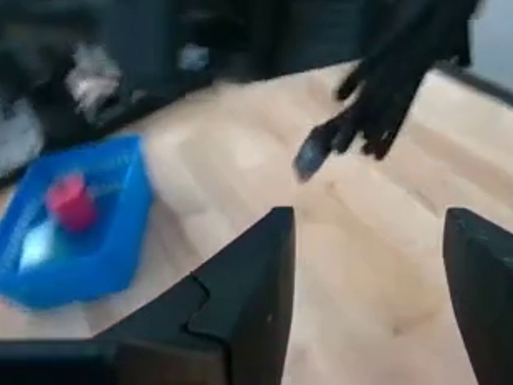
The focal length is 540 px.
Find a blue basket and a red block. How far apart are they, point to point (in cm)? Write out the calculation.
Blue basket: at (62, 240), depth ≈ 46.1 cm
Red block: at (73, 202), depth ≈ 47.3 cm
Gap in the image plane ≈ 3.2 cm
Depth gap = 47.3 - 46.1 = 1.2 cm
Distance = √(gap in the image plane² + depth gap²) = √(3.2² + 1.2²) = 3.4 cm
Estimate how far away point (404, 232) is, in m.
0.411
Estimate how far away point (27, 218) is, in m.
0.472
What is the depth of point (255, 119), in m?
0.583
